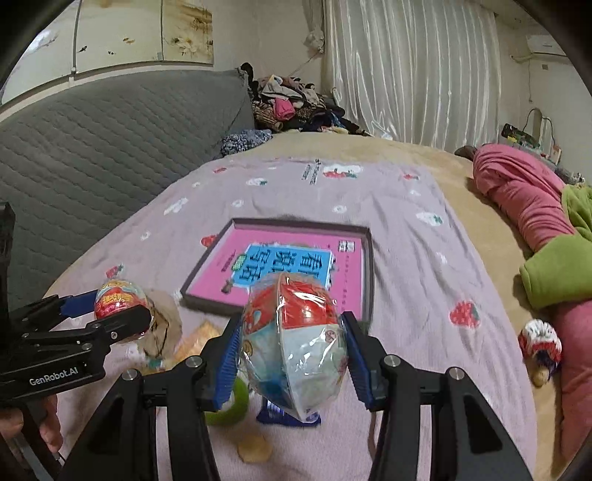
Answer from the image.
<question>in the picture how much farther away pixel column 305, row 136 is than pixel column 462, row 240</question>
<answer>37.1 in.</answer>
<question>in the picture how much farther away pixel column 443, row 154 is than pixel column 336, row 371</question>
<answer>40.5 in.</answer>
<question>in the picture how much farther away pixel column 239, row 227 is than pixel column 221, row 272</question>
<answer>3.9 in.</answer>
